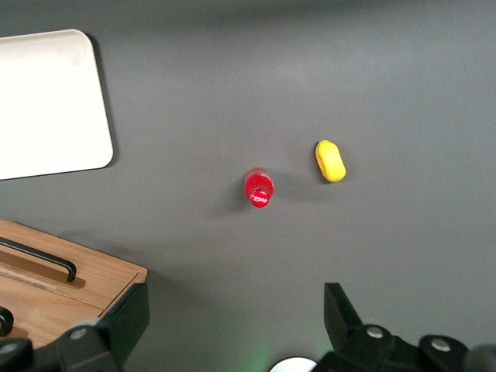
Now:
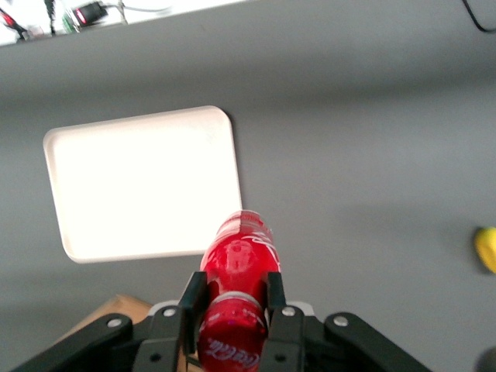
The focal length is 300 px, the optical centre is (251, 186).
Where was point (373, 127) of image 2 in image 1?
[222, 51]
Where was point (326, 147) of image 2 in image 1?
[182, 70]
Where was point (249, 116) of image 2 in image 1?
[110, 40]
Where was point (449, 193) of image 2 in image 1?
[290, 111]
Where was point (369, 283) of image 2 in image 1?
[227, 194]
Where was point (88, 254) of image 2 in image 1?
out of view
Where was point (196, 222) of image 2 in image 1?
[68, 142]
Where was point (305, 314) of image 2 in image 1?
on the gripper
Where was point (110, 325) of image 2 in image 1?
on the gripper
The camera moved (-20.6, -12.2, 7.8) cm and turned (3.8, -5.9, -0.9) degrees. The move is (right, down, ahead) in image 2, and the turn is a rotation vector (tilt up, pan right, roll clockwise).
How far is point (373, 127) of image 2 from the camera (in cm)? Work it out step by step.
Same point in image 1: (222, 51)
Lens distortion: small
Corrected for the turn = (222, 51) rotated by (-3.8, 5.9, 0.9) degrees = (255, 75)
Disparity in x = 255 - 373 = -118 px
Pixels from centre = 255 - 251 = 4 px
Depth = (focal length * move right - pixels from centre * move ahead) / disparity = (300 * (-20.6) - 4 * 7.8) / (-118) = (-6180 - 31.2) / (-118) = -6211.2 / (-118) = 52.6 cm
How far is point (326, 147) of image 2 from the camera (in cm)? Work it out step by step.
Same point in image 1: (182, 70)
Lens distortion: small
Corrected for the turn = (182, 70) rotated by (-3.8, 5.9, 0.9) degrees = (217, 93)
Disparity in x = 217 - 326 = -109 px
Pixels from centre = 217 - 251 = -34 px
Depth = (focal length * move right - pixels from centre * move ahead) / disparity = (300 * (-20.6) - (-34) * 7.8) / (-109) = (-6180 - (-265.2)) / (-109) = -5914.8 / (-109) = 54.3 cm
